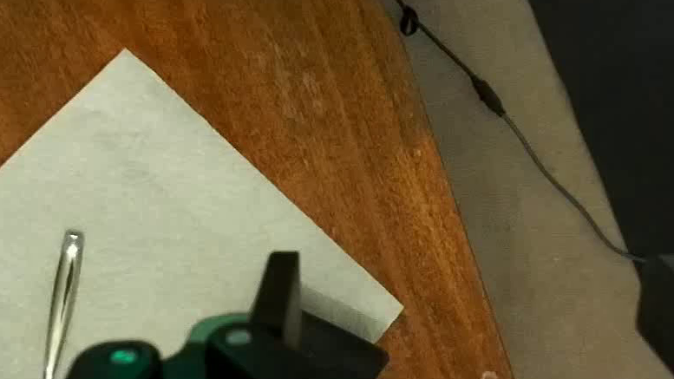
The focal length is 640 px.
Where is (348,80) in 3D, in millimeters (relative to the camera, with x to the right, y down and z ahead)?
(9, -82, 478)

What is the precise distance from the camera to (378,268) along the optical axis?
493 millimetres

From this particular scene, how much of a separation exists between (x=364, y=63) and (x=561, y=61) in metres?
0.964

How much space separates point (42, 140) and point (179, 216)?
0.335 ft

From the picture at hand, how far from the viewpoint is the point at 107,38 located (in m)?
0.437

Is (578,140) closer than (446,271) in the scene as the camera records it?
No

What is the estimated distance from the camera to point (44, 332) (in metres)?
0.436

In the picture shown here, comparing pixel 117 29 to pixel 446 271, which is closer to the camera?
pixel 117 29

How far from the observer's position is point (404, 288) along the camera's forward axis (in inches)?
19.67

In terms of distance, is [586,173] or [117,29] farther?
[586,173]

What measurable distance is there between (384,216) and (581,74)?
100.0cm

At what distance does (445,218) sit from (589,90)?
38.38 inches

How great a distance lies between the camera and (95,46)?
0.436m

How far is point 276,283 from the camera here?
137 mm

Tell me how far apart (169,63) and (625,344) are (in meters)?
1.311

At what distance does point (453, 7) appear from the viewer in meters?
1.251

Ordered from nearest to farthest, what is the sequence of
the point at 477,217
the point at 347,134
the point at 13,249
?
the point at 13,249 → the point at 347,134 → the point at 477,217

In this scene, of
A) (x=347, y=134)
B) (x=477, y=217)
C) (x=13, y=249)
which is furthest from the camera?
(x=477, y=217)

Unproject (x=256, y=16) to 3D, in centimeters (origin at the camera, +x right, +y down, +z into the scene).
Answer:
(-5.7, -12.3, 45.9)

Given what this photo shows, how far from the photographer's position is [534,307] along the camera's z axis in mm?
1355

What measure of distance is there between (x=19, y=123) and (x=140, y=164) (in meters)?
0.080

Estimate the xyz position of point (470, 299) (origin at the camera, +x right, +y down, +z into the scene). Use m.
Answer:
(0.109, 0.090, 0.515)

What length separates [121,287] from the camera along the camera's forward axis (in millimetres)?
448
